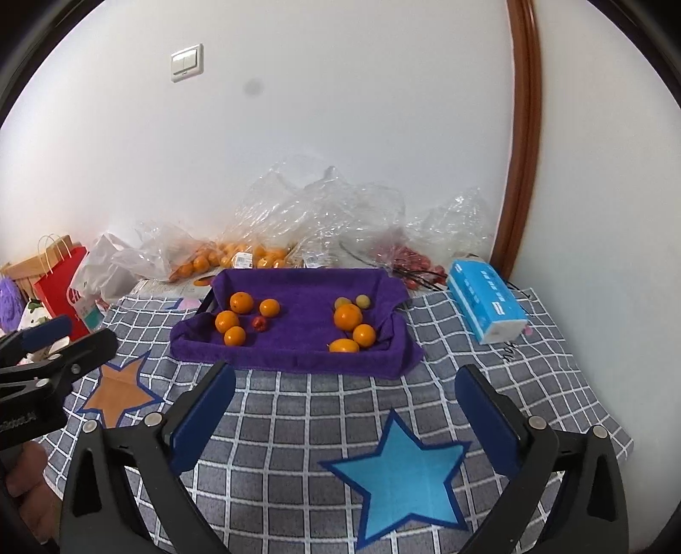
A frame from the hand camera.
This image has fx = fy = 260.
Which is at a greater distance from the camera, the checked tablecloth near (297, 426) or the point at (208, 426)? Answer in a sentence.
Between the checked tablecloth near (297, 426) and the point at (208, 426), the object deeper in the scene is the checked tablecloth near (297, 426).
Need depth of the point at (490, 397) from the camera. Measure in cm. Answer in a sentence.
The point at (490, 397) has a depth from the camera of 7.8 cm.
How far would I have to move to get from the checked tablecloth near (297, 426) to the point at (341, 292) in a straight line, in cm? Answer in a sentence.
The distance of the checked tablecloth near (297, 426) from the point at (341, 292) is about 26.6 cm.
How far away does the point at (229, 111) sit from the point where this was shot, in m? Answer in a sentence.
The z-distance from the camera to the point at (229, 111) is 0.440 m.
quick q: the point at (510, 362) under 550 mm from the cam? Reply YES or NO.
YES.
